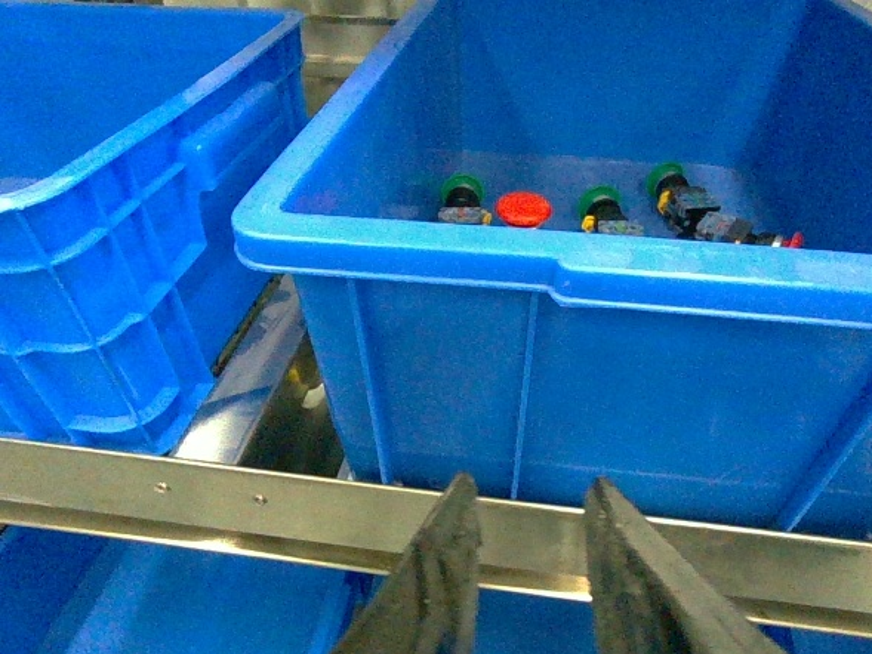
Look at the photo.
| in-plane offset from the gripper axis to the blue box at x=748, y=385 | right by 10 centimetres and down by 5 centimetres |
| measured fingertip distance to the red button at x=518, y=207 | 44 centimetres |
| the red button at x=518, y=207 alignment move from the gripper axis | right by 3 centimetres and down by 7 centimetres |
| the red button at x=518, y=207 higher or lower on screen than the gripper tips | higher |
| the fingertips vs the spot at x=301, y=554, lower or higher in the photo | higher |
